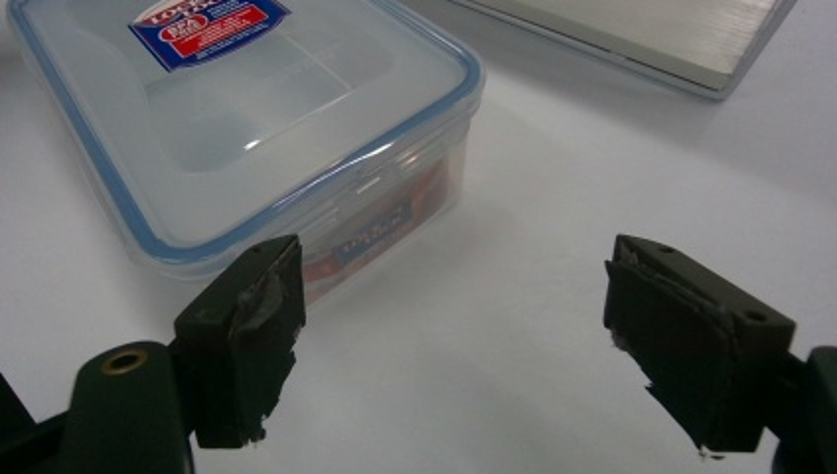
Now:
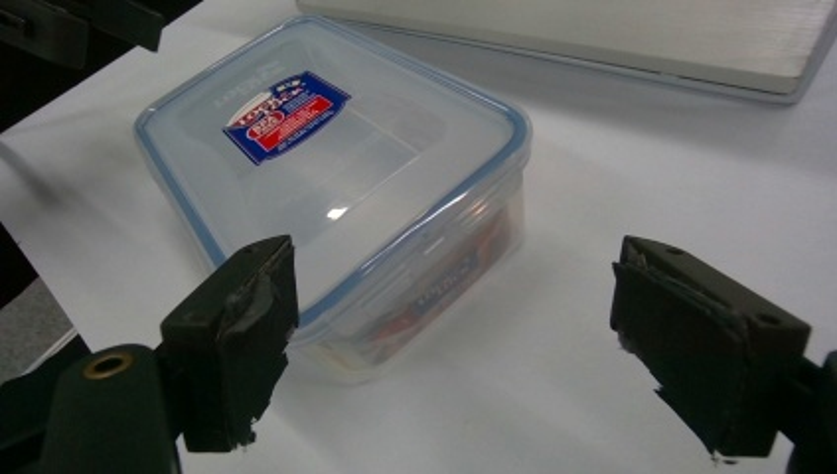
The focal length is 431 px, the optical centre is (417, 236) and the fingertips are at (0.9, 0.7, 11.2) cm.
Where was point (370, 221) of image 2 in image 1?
[296, 150]
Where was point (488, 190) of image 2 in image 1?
[433, 133]
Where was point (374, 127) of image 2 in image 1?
[303, 54]
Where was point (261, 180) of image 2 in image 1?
[171, 90]
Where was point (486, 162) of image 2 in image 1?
[433, 104]
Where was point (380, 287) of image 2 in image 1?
[301, 225]
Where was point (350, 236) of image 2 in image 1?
[271, 164]
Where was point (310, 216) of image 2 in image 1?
[225, 139]
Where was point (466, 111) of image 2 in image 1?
[417, 44]
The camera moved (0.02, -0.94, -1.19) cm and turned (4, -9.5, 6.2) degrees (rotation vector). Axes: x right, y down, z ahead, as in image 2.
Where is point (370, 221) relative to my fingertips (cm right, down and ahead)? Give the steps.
In image 1: (296, 150)
Lens distortion: small
Without the rotation = (296, 150) rotated by (-4, 9.5, -6.2) degrees = (365, 192)
Disparity in y = 192 - 221 = -29 px
Pixels from centre = 192 - 236 = -44 px
Depth = (focal length * move down - pixels from centre * move ahead) / disparity = (431 * (-0.94) - (-44) * (-1.19)) / (-29) = (-405.14 - 52.36) / (-29) = -457.5 / (-29) = 15.8 cm
Right of the camera = (x - centre x) * depth / focal length = (370 - 417) * 15.8 / 431 = -1.7 cm
Down from the camera = (y - centre y) * depth / focal length = (221 - 236) * 15.8 / 431 = -0.5 cm
From the fingertips = (right, down, depth) - fingertips = (-1.7, -0.5, 15.8) - (0.9, 0.7, 11.2) = (-2.6, -1.2, 4.6) cm
If I closed now, would that point be between the fingertips? no
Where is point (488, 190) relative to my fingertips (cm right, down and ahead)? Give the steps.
In image 1: (433, 133)
Lens distortion: small
Without the rotation = (433, 133) rotated by (-4, 9.5, -6.2) degrees = (495, 158)
Disparity in y = 158 - 190 = -32 px
Pixels from centre = 158 - 236 = -78 px
Depth = (focal length * move down - pixels from centre * move ahead) / disparity = (431 * (-0.94) - (-78) * (-1.19)) / (-32) = (-405.14 - 92.82) / (-32) = -497.96 / (-32) = 15.6 cm
Right of the camera = (x - centre x) * depth / focal length = (488 - 417) * 15.6 / 431 = 2.6 cm
Down from the camera = (y - centre y) * depth / focal length = (190 - 236) * 15.6 / 431 = -1.7 cm
From the fingertips = (right, down, depth) - fingertips = (2.6, -1.7, 15.6) - (0.9, 0.7, 11.2) = (1.7, -2.4, 4.4) cm
If I closed now, would that point be between the fingertips? no
